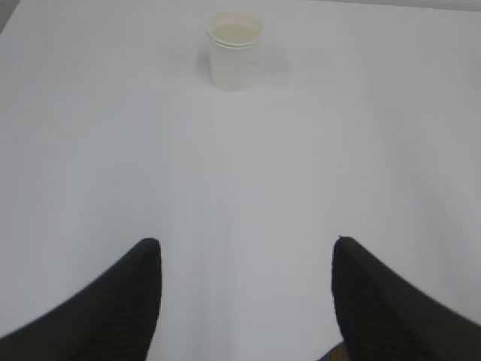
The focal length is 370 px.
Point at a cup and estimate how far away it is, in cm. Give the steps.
Location: (234, 30)
Opposite edges: (210, 51), (257, 51)
Size in pixels = 257 − 210 = 47 px
Physical size ≈ 6.2 cm
Depth = focal length × physical size / size in pixels = 370 × 6.2 / 47 = 48.8 cm
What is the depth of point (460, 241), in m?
0.410
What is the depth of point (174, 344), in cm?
33.0
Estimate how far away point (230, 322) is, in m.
0.343
